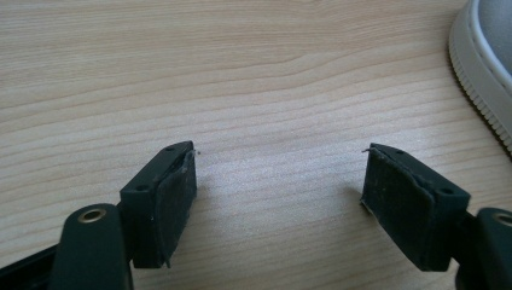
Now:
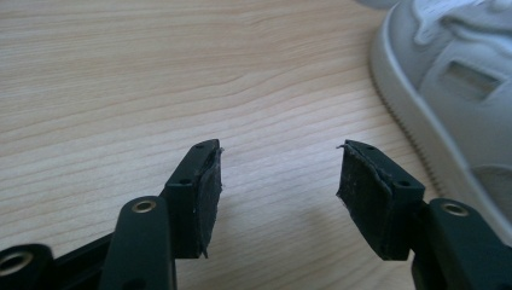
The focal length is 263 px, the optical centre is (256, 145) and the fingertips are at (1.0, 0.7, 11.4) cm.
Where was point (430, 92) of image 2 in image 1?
out of view
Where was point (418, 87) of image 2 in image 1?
out of view
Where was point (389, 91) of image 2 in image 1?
[473, 81]
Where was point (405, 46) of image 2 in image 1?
[502, 28]
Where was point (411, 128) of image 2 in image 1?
[500, 125]
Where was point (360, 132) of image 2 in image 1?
[434, 126]
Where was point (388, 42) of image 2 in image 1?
[478, 24]
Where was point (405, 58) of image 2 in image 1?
[500, 42]
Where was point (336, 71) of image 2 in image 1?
[407, 57]
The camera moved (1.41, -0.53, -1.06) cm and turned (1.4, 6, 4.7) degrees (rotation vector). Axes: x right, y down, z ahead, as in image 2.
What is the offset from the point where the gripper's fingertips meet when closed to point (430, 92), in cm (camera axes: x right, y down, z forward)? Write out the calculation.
Same point in image 1: out of view, so can't triangulate
Depth by eye ≈ 12.2 cm
Right of the camera = (x − centre x) × depth / focal length = (430 − 256) × 12.2 / 263 = 8.1 cm
Down from the camera = (y − centre y) × depth / focal length = (92 − 145) × 12.2 / 263 = -2.5 cm
Offset = (right, down, depth) − fingertips = (8.1, -2.5, 12.2) − (1.0, 0.7, 11.4) = (7.1, -3.2, 0.8) cm
Between the fingers? no
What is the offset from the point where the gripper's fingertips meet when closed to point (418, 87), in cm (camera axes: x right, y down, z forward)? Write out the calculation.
Same point in image 1: out of view, so can't triangulate
Depth by eye ≈ 12.8 cm
Right of the camera = (x − centre x) × depth / focal length = (418 − 256) × 12.8 / 263 = 7.9 cm
Down from the camera = (y − centre y) × depth / focal length = (87 − 145) × 12.8 / 263 = -2.8 cm
Offset = (right, down, depth) − fingertips = (7.9, -2.8, 12.8) − (1.0, 0.7, 11.4) = (6.9, -3.5, 1.4) cm
Between the fingers? no
